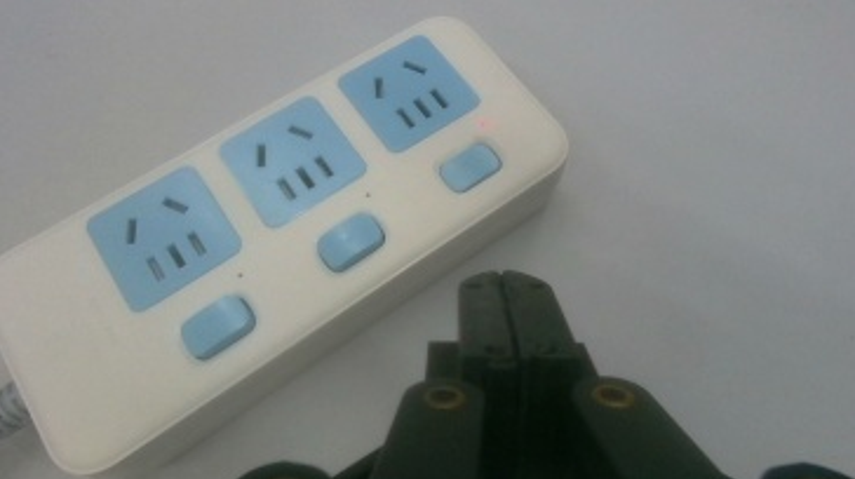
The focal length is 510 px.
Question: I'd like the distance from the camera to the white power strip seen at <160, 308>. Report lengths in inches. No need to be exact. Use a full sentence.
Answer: Relative to the camera, the white power strip seen at <160, 308> sits at a depth of 5 in.

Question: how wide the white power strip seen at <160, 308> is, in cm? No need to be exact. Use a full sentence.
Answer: Measured across, the white power strip seen at <160, 308> comes to 7 cm.

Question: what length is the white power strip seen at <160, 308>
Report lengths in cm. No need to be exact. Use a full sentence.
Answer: End to end, the white power strip seen at <160, 308> spans about 16 cm.

